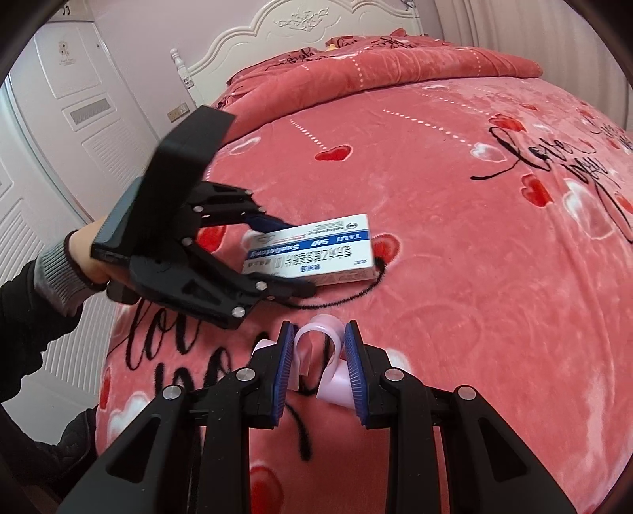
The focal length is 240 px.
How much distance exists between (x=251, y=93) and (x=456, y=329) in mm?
733

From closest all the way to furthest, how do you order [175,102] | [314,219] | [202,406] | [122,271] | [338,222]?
[202,406] → [122,271] → [338,222] → [314,219] → [175,102]

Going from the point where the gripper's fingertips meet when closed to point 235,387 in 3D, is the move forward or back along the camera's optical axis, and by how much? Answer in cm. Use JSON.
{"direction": "back", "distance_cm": 5.8}

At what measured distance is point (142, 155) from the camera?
120.7 cm

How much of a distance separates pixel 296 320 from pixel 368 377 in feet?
0.375

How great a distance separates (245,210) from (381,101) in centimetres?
50.9

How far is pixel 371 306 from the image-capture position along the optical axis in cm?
17.5

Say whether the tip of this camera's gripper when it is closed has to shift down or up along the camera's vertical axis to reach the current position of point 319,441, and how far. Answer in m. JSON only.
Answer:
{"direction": "down", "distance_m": 0.072}

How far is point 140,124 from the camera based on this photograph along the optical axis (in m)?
1.193

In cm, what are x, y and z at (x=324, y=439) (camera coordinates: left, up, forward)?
(-0.5, -10.7, 12.5)

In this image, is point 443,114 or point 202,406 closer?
point 202,406

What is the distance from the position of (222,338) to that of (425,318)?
16.7 centimetres

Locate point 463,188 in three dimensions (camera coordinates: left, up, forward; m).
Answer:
(-0.162, 0.088, 0.222)

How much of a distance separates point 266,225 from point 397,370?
0.581 ft

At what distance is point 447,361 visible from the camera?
131 millimetres

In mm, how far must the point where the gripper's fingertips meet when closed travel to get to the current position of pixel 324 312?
56

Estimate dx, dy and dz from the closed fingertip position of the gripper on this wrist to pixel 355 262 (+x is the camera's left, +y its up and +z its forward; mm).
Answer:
(-28, 41, 49)

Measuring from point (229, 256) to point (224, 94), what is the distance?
102.0 cm

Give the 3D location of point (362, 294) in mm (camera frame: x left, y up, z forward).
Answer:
(-36, -20, 184)

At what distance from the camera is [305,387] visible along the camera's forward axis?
15.2 cm

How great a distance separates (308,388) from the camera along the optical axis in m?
0.151

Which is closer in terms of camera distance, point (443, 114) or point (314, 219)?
point (314, 219)

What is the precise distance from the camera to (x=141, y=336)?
229mm

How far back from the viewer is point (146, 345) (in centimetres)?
21.7

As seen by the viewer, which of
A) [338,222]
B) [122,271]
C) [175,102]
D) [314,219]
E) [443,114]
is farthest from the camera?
[175,102]

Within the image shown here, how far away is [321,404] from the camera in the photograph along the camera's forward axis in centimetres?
14.1

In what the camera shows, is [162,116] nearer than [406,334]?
No
